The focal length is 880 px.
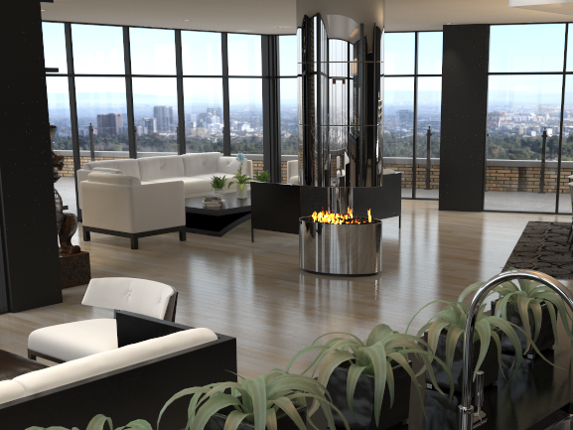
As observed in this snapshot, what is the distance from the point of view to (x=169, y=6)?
1011 cm

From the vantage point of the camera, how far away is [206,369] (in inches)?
149

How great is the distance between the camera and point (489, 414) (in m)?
2.06

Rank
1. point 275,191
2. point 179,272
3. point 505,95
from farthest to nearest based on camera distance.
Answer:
1. point 505,95
2. point 275,191
3. point 179,272

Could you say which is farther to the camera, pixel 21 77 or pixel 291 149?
pixel 291 149

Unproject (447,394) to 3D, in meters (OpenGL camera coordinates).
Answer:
(0.41, -0.46, -2.20)

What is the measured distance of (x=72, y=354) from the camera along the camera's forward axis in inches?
197

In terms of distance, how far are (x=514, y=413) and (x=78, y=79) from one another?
11.3m

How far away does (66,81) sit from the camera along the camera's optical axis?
12438 mm

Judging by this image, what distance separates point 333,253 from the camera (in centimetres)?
870

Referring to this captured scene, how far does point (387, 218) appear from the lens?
12.6m

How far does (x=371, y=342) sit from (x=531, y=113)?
37.7 feet

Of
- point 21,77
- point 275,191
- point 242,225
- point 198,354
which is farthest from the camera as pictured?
point 242,225

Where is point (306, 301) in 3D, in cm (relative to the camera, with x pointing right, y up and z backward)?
(18, -77, -772)

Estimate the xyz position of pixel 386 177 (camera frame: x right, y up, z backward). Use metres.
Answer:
(1.30, 0.48, -11.39)

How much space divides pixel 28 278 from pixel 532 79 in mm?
8196

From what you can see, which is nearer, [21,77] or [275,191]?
[21,77]

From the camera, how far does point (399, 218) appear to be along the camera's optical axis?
11707 millimetres

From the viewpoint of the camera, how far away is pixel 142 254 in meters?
10.1

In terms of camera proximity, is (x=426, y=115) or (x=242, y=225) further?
(x=426, y=115)

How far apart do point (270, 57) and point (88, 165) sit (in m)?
4.28

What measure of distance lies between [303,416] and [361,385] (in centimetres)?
24

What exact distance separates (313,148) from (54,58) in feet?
17.0
